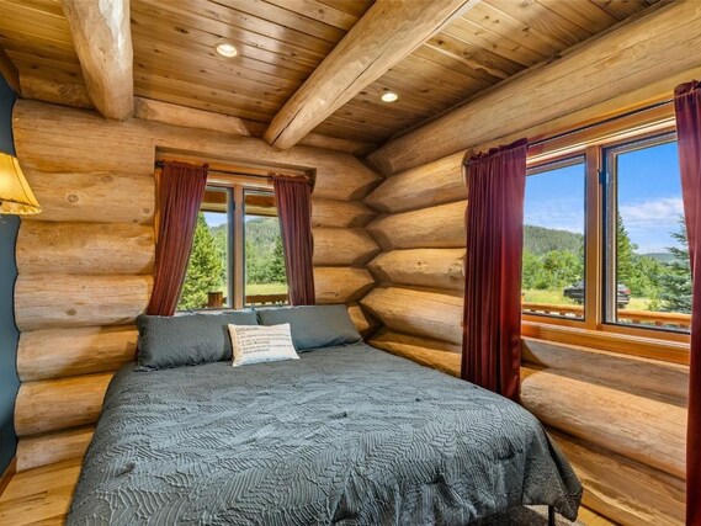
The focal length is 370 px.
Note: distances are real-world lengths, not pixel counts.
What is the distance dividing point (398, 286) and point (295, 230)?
1161 millimetres

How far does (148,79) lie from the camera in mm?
2570

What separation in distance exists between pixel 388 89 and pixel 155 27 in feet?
5.21

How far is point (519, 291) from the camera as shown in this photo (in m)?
2.49

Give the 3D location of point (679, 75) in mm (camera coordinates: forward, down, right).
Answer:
(1803, -879, 1538)

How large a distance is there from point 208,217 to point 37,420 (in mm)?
1944

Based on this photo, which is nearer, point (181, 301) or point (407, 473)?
point (407, 473)

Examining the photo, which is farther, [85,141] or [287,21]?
[85,141]

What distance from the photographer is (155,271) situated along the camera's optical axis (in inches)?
115

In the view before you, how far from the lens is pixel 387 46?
184 centimetres

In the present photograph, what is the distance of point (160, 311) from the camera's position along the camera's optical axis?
2.87m

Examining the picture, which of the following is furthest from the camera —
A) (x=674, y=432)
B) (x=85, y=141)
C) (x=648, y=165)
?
(x=85, y=141)

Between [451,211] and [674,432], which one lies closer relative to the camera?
[674,432]

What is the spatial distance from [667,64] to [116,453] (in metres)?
2.94

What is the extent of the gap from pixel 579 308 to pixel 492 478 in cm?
133

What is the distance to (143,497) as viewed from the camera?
3.74ft

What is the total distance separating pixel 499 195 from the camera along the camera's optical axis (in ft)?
8.55

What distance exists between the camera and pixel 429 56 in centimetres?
236

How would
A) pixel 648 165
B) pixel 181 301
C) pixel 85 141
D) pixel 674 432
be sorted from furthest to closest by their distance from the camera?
pixel 181 301 → pixel 85 141 → pixel 648 165 → pixel 674 432

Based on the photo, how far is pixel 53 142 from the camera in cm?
256

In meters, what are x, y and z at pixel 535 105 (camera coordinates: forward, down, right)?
(2.41, -1.01, 1.17)

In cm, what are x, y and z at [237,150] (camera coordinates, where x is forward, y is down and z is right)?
(327, -100, -102)

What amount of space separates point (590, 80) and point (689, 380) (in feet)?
5.26
